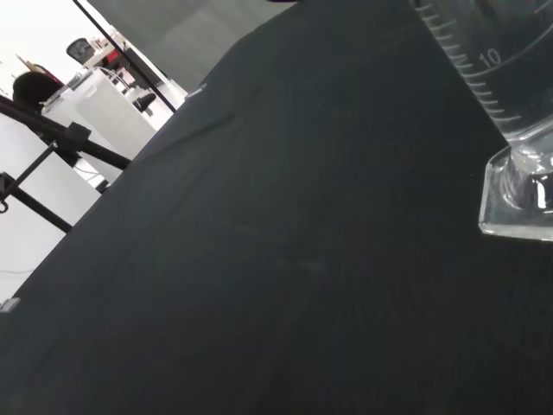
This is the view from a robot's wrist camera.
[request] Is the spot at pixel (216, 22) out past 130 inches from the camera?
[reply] no
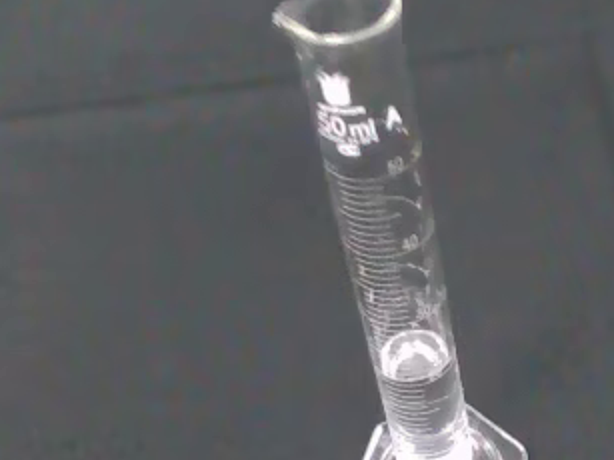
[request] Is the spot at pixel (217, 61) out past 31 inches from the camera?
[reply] no
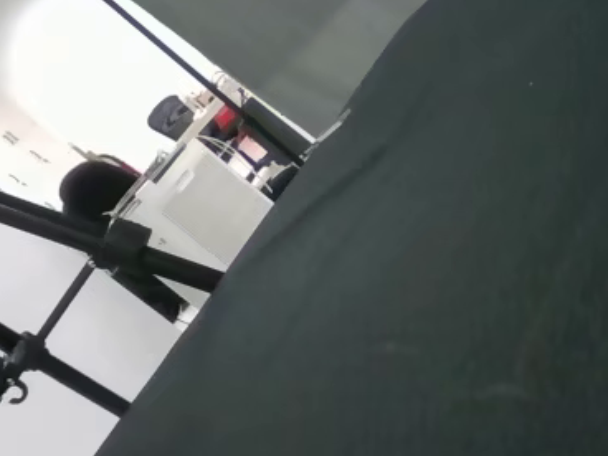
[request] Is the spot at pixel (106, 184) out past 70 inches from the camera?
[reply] yes
